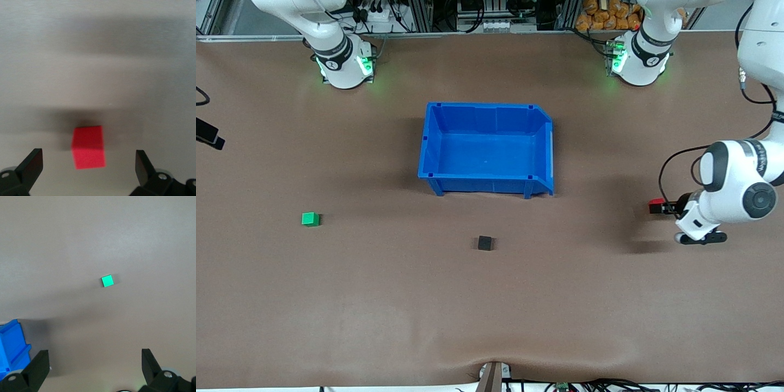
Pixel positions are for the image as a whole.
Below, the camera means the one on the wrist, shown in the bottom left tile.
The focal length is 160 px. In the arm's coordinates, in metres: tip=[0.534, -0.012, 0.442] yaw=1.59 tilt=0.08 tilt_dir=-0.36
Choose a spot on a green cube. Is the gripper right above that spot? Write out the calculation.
Green cube: pixel (107, 281)
Where the gripper would land: (105, 288)
Error right in the picture ~ 0.010 m
Error up in the picture ~ 0.030 m
Picture right, in the arm's axes = (cos(yaw), sin(yaw)) = (cos(1.59), sin(1.59)) = (-0.019, 1.000)
Picture up, in the arm's axes = (-sin(yaw), cos(yaw)) = (-1.000, -0.019)
Move = error right * picture right + error up * picture up = 0.010 * (-0.019, 1.000) + 0.030 * (-1.000, -0.019) = (-0.030, 0.009) m
Target = tip + move = (0.534, -0.012) + (-0.030, 0.009) = (0.504, -0.003) m
Length of the move = sqrt((-0.030)**2 + 0.009**2) = 0.031 m
Lined up (within 0.02 m)? 0.031 >= 0.02, so no
